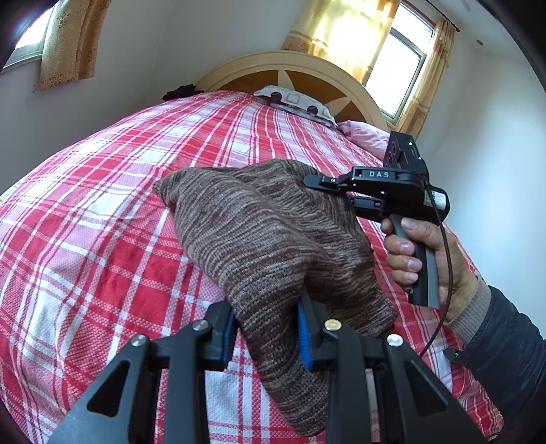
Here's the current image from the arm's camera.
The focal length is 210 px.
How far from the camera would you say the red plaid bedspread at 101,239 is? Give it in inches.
6.8 in
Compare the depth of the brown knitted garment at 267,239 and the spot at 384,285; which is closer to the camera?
the brown knitted garment at 267,239
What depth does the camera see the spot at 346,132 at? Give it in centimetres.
132.9 cm
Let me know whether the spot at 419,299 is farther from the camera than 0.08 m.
yes
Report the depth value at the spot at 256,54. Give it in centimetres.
125.6 cm
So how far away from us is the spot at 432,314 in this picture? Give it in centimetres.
25.5 cm
